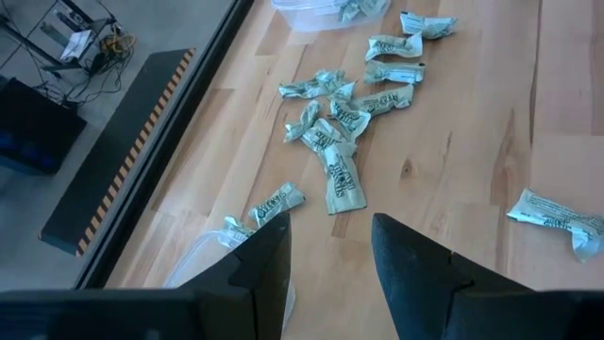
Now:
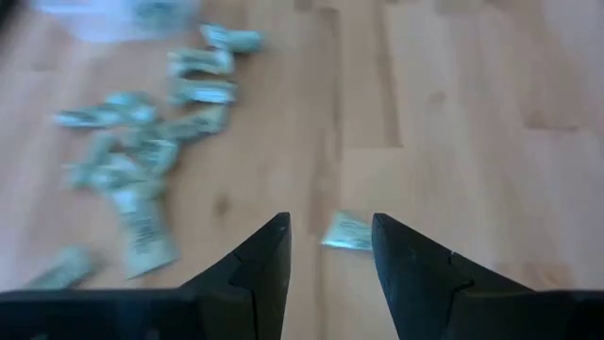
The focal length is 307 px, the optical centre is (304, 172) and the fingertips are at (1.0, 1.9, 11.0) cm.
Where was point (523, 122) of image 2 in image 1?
out of view
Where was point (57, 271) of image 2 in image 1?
[277, 200]
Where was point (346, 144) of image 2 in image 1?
[538, 127]
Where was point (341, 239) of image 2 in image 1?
[527, 213]
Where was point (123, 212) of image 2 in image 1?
[326, 163]
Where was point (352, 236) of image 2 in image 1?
[542, 213]
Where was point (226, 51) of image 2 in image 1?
[416, 36]
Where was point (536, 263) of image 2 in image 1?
out of view
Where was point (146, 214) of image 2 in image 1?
[343, 168]
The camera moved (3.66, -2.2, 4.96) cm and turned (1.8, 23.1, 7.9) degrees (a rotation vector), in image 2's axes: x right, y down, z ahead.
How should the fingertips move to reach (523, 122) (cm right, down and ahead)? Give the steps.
In image 1: out of view, so can't triangulate
Depth by eye ≈ 21.8 cm
Right of the camera ≈ 15.7 cm
Down from the camera ≈ -3.6 cm
Offset = (right, down, depth) - fingertips = (15.7, -3.6, 21.8) - (1.0, 1.9, 11.0) = (14.7, -5.5, 10.8) cm
Between the fingers? no
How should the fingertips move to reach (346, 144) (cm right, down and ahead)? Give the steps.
In image 1: (538, 127)
Lens distortion: small, but the parallax is too slight for a reliable depth
Depth by eye ≈ 22.5 cm
Right of the camera = (x - centre x) × depth / focal length = (346 - 304) × 22.5 / 307 = 3.1 cm
Down from the camera = (y - centre y) × depth / focal length = (144 - 172) × 22.5 / 307 = -2.1 cm
Offset = (right, down, depth) - fingertips = (3.1, -2.1, 22.5) - (1.0, 1.9, 11.0) = (2.1, -4.0, 11.5) cm
Between the fingers? no
